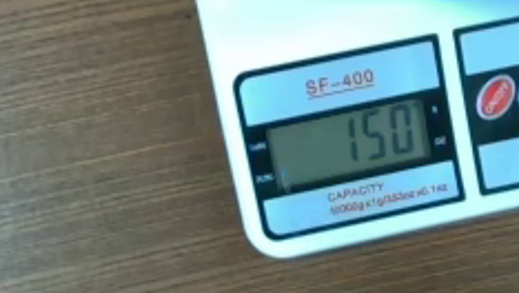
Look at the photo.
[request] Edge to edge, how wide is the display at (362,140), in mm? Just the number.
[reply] 20
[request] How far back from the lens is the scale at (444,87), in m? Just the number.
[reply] 0.236
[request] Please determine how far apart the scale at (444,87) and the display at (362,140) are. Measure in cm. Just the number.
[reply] 3.2
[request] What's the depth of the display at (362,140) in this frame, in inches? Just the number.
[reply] 9.3
